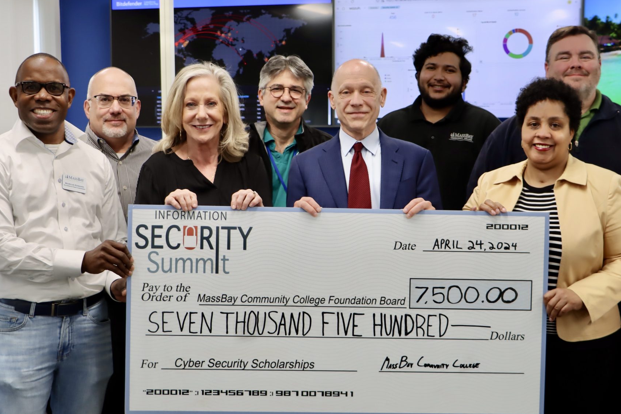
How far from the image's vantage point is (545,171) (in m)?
2.07

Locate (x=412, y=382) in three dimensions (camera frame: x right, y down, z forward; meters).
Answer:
(0.30, 0.52, 2.04)

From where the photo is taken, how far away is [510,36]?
18.0ft

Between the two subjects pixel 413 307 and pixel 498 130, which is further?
pixel 498 130

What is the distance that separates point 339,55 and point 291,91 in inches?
131

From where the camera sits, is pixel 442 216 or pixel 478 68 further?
pixel 478 68

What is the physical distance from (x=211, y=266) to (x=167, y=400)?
1.39 feet

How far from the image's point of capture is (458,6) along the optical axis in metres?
5.61

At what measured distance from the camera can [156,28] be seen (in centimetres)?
636

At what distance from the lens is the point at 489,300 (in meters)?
2.02

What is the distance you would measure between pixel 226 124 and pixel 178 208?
410 millimetres

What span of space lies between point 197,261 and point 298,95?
37.9 inches

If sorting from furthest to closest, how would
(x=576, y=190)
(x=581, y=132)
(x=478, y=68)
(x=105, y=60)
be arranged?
(x=105, y=60)
(x=478, y=68)
(x=581, y=132)
(x=576, y=190)

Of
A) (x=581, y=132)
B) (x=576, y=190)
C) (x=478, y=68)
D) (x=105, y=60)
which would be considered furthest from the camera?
(x=105, y=60)

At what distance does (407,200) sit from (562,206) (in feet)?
1.58

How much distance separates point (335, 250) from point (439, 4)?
4.16 meters

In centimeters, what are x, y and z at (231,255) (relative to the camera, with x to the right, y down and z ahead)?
(-23, 14, 203)

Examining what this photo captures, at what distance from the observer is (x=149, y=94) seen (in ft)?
20.8

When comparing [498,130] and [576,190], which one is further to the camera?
[498,130]

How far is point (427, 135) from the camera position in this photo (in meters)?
3.09

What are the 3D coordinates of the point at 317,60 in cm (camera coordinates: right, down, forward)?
(6, -125, 593)

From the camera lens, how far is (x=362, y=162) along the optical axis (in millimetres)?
2271

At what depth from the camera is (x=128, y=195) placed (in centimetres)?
262
